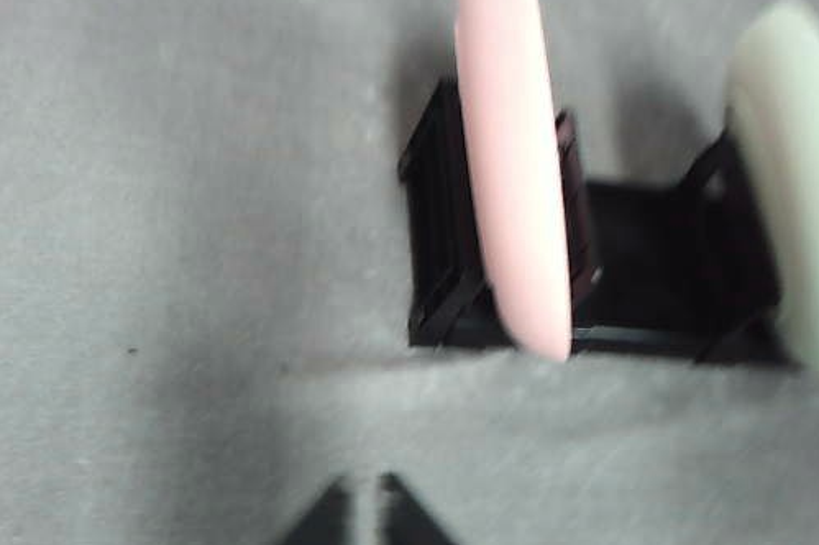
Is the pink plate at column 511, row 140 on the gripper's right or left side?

Right.

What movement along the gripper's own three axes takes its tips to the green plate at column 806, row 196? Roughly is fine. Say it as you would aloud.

Right one hundred eighty-four millimetres / up nine millimetres / forward two hundred eight millimetres.

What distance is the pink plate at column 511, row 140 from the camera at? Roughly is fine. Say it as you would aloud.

Two hundred sixty-four millimetres.

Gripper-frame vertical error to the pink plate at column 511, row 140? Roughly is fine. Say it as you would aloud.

Up thirty-eight millimetres.

